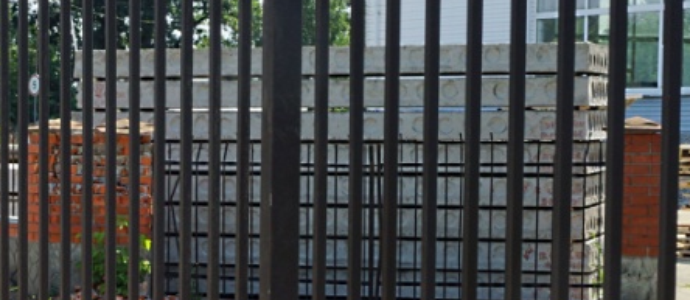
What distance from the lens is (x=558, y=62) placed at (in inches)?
107

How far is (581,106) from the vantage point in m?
9.38

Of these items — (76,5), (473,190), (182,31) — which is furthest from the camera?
(76,5)

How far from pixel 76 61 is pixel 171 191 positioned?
7.98 feet

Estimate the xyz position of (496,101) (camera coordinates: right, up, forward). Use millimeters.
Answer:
(1081, 347, 10122)

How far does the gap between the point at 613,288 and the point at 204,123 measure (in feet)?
27.7

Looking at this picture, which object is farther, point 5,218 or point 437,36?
point 5,218

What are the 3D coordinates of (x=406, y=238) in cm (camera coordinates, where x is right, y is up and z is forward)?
(45, -65, 1033)

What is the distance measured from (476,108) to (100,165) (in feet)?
23.1

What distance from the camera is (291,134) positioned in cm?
322

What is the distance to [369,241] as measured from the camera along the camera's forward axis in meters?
10.3

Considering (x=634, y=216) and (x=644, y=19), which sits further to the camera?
(x=644, y=19)

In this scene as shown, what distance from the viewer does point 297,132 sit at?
322 cm

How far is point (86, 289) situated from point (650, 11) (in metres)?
17.0

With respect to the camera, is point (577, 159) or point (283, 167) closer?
point (283, 167)

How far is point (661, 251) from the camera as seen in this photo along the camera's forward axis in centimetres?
253

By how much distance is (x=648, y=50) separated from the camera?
20360mm

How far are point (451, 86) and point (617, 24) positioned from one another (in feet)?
23.0

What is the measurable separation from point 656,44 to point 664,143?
18260 millimetres

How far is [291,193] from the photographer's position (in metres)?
3.25

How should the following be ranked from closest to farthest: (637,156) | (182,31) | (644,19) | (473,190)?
(473,190), (182,31), (637,156), (644,19)

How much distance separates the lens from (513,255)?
9.12 feet

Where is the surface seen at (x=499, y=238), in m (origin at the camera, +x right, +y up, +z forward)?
(1.10, -0.63, 10.12)
